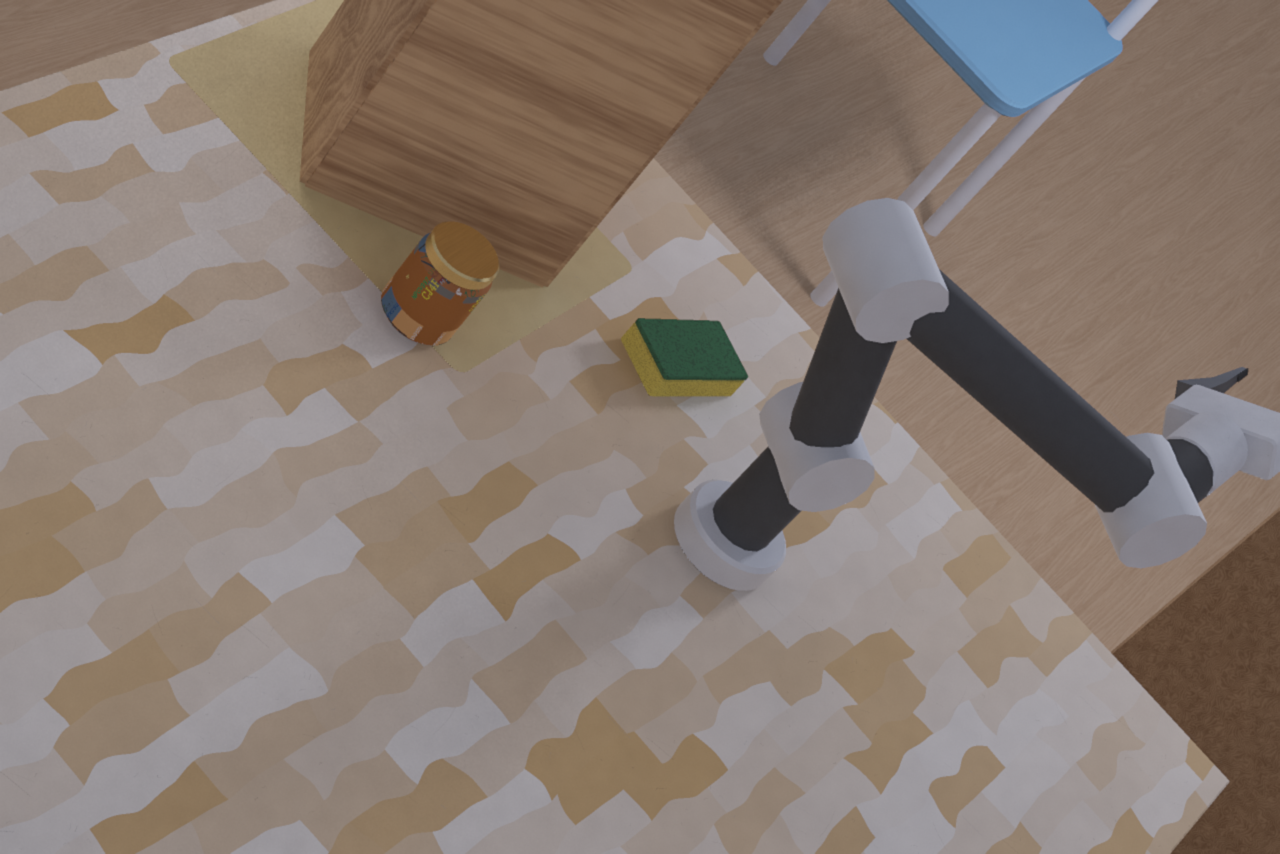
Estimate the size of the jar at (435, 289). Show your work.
True span ≈ 11.4 cm
Edges: (402, 333), (479, 232)
Span in pixels = sqrt((479 - 402)^2 + (333 - 232)^2) = 127 px
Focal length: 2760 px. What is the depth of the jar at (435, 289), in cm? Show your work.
Depth = focal length * true span / span in pixels = 2760 * 11.4 / 127 = 247.7 cm
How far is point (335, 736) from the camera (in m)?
2.154
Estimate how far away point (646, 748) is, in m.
2.339
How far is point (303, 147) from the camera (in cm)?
257.6
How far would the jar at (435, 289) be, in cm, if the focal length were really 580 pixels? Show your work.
Depth = focal length * true span / span in pixels = 580 * 11.4 / 127 = 52.1 cm
